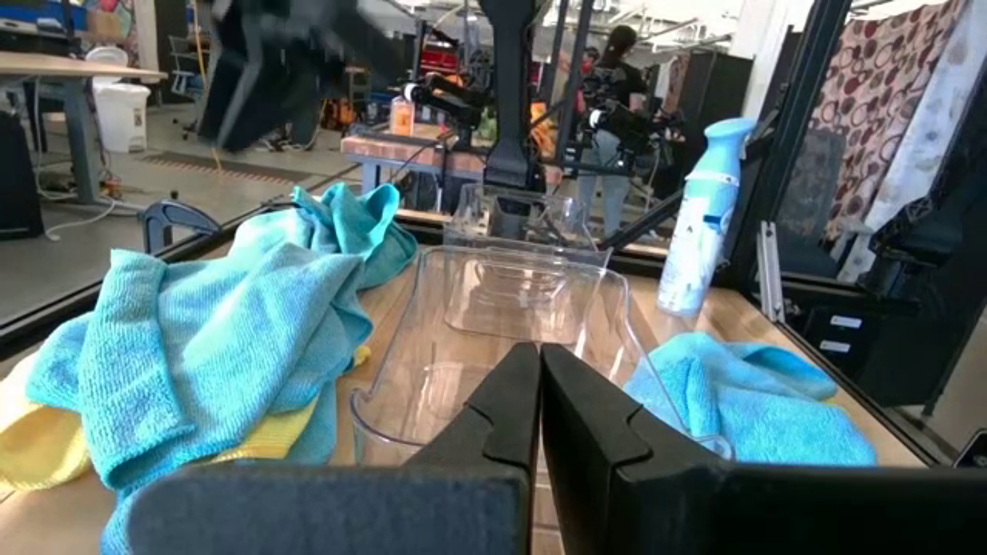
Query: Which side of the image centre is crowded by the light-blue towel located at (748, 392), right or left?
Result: right
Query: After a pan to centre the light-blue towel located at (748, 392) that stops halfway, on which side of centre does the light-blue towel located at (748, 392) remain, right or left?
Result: right
